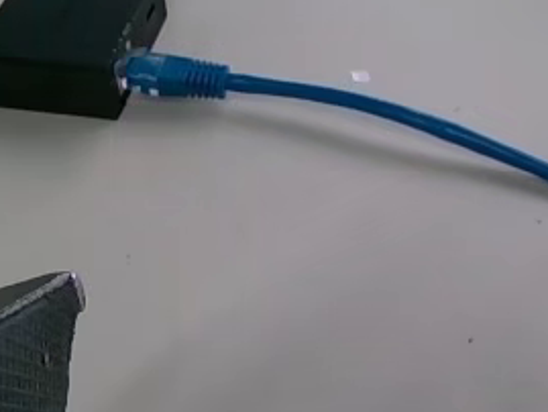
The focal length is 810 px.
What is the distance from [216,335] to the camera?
0.171 meters

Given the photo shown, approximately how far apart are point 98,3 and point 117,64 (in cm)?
2.7

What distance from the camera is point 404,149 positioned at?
209 millimetres

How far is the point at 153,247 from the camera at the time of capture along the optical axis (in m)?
0.192

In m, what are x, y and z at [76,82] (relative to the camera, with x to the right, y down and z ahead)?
(-0.054, -0.033, 0.224)

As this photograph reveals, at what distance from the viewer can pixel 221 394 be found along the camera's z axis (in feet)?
0.518

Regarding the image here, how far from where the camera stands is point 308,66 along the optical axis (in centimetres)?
23.7

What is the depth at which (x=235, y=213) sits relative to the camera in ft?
0.652

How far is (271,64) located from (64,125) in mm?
62

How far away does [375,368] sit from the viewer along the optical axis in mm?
161

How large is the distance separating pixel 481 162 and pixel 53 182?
4.34 inches

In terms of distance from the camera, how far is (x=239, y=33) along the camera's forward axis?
0.251m

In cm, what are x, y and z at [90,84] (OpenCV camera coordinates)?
(-5.0, -3.3, 22.3)

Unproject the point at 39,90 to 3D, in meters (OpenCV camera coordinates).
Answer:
(-0.065, -0.032, 0.228)

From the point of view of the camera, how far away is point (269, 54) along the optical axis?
0.797 ft

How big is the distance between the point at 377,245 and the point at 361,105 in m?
0.047
